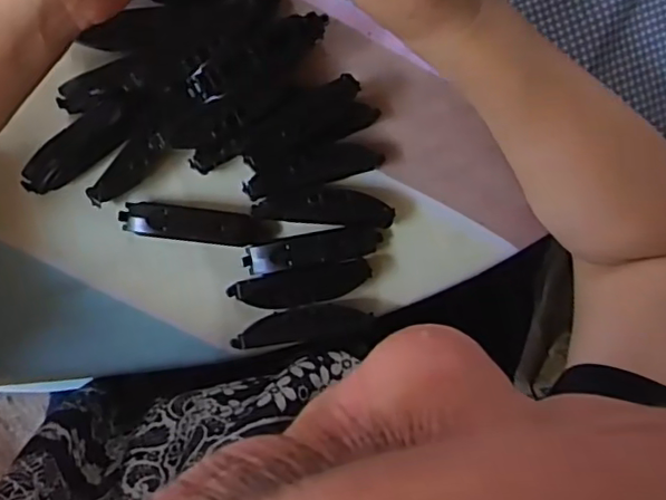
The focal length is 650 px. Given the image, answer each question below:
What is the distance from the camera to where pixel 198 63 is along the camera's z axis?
1.101ft

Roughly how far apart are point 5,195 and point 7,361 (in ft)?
0.296

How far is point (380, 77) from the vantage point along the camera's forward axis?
38.5 cm

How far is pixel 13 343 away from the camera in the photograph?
0.349 meters

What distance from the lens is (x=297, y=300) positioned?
14.58 inches

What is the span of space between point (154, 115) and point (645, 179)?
26.7cm

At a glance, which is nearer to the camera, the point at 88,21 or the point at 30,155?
the point at 88,21

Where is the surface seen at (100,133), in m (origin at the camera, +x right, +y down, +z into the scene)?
(-0.125, -0.063, 0.346)

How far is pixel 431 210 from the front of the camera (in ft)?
1.302

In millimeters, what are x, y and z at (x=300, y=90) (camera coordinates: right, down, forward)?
(-18, -87, 354)

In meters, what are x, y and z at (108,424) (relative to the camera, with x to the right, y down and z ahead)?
(-0.124, 0.096, 0.353)

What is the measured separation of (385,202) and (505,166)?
73 mm

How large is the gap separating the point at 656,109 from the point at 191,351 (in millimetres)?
327

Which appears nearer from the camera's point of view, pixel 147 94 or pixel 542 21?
pixel 147 94

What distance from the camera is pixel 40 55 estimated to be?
0.292 m

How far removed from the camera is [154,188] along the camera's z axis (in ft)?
1.199

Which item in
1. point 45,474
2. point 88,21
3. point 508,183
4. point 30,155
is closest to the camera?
point 45,474

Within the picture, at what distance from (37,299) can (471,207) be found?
0.261 meters

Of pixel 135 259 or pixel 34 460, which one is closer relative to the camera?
pixel 34 460

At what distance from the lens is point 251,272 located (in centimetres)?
36.6

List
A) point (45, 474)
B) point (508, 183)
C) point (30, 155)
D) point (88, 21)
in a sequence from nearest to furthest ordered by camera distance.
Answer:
1. point (45, 474)
2. point (88, 21)
3. point (30, 155)
4. point (508, 183)

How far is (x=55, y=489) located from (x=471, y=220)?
272 mm

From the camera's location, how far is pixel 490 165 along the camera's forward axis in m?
0.387
